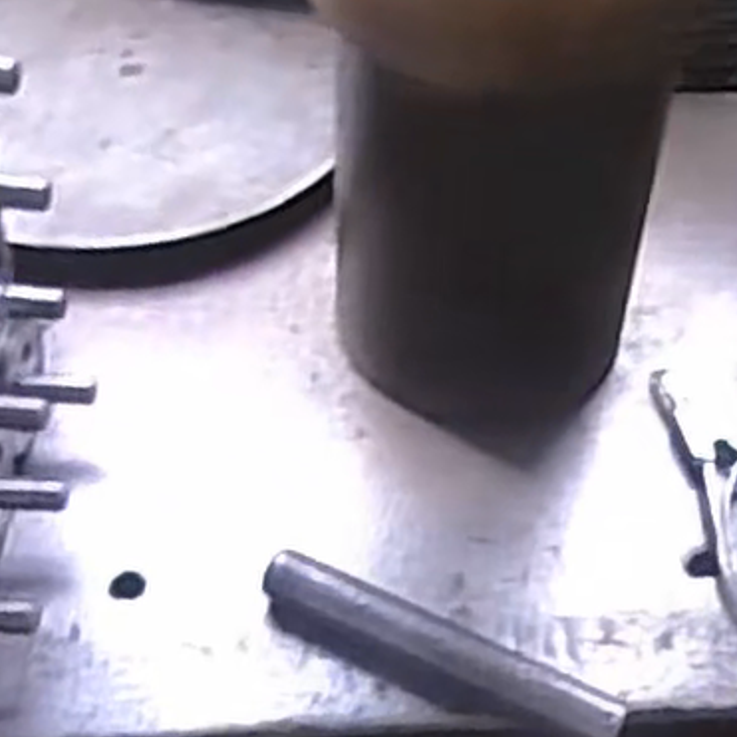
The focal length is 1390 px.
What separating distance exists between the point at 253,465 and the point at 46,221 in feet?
0.51

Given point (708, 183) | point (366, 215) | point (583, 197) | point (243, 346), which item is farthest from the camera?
point (708, 183)

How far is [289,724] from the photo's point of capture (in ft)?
1.66

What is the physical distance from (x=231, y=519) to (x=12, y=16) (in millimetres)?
345

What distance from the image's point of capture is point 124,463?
593 mm

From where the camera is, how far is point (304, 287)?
0.65m

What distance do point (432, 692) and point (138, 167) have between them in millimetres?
302

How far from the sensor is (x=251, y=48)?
2.478 ft

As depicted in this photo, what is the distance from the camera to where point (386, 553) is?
0.56 m

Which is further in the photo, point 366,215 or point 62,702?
point 366,215

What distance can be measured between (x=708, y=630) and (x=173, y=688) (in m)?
0.20

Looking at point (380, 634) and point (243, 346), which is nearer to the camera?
point (380, 634)

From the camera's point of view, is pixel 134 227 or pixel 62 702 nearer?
pixel 62 702

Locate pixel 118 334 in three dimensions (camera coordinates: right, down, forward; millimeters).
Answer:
(-110, -15, 628)

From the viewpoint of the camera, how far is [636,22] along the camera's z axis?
447 mm

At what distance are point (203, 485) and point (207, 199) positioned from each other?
5.92 inches

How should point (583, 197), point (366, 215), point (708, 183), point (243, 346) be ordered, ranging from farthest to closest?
point (708, 183) → point (243, 346) → point (366, 215) → point (583, 197)

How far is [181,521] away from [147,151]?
8.15 inches

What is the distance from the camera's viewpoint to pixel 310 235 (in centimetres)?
66.5

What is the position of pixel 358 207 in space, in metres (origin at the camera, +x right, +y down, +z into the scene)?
(-0.004, -0.066, 0.569)

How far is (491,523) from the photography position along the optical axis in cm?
56.7

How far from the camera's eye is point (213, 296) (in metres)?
0.65

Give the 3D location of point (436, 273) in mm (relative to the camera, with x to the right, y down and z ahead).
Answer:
(27, -38, 549)
